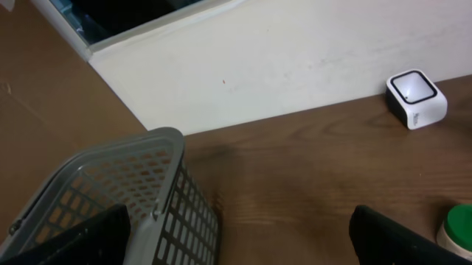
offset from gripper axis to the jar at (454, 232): 0.308 m right; 0.204 m down.
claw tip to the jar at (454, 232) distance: 0.406 m.
